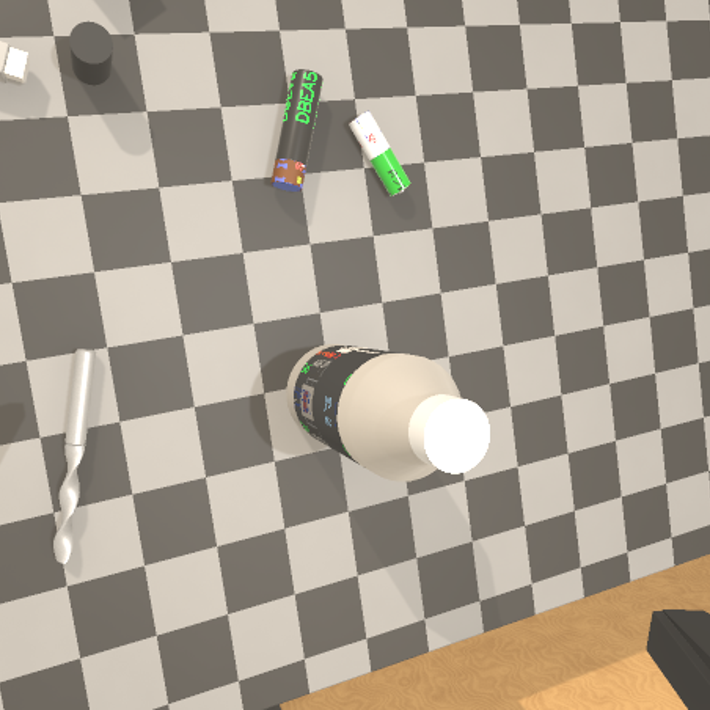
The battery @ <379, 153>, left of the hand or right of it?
Right.
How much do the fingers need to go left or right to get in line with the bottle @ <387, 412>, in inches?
1.8 inches right.
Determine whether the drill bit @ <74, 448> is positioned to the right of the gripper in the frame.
No.
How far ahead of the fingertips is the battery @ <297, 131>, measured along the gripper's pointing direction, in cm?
~31.1 centimetres.
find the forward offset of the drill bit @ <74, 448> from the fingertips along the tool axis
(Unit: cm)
~24.7 centimetres.
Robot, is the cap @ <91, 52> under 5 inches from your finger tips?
No.
